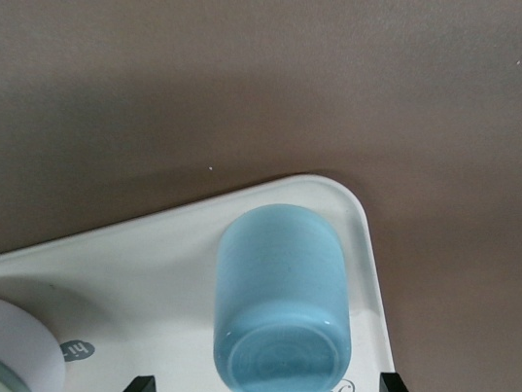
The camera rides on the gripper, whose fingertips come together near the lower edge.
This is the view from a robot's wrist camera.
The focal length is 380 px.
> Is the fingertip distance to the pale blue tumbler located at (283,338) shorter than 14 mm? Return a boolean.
False
